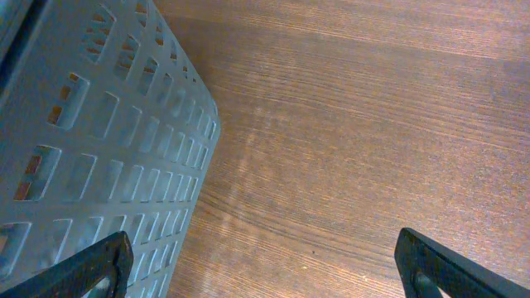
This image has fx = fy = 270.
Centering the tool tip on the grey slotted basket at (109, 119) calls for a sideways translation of 0.09 m left.
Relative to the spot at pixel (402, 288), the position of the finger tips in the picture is higher.
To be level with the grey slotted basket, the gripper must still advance 0.08 m.
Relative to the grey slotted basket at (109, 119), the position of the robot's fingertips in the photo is lower.
